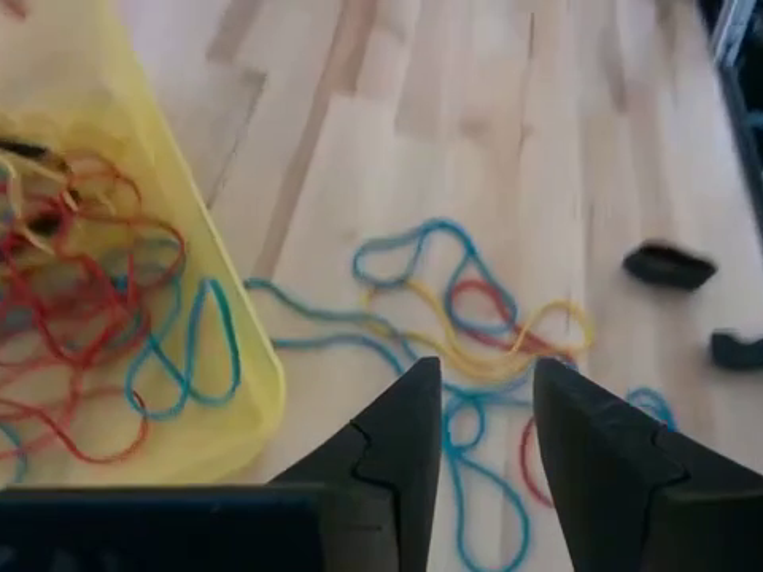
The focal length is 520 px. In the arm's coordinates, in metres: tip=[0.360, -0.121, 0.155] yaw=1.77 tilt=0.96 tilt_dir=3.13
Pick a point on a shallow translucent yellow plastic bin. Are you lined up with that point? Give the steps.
Shallow translucent yellow plastic bin: at (42, 78)
Going straight down, the gripper lands at: (374, 508)
Gap right in the picture ≈ -0.212 m
Gap up in the picture ≈ 0.219 m
Picture right, in the arm's axes = (cos(yaw), sin(yaw)) = (cos(1.77), sin(1.77)) = (-0.198, 0.980)
Picture up, in the arm's axes = (-sin(yaw), cos(yaw)) = (-0.980, -0.198)
Move = gap right × picture right + gap up × picture up = -0.212 × (-0.198, 0.980) + 0.219 × (-0.980, -0.198) = (-0.173, -0.251) m
New position = tip + move = (0.360, -0.121) + (-0.173, -0.251) = (0.187, -0.372) m
Distance to move = √((-0.173)² + (-0.251)²) = 0.305 m
Lined up (within 0.02 m)? 0.305 ≥ 0.02, so no
